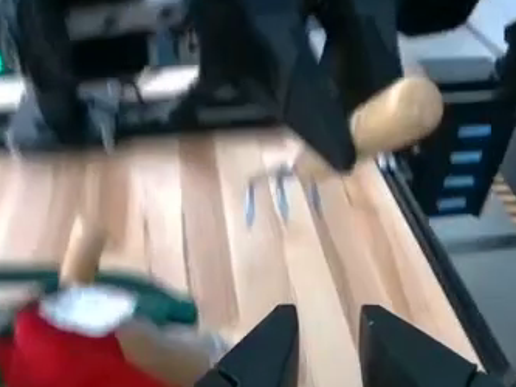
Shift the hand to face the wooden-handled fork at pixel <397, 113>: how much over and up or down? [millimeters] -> 21 millimetres to the right, 43 millimetres up
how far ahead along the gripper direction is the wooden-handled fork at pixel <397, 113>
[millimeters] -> ~49 millimetres
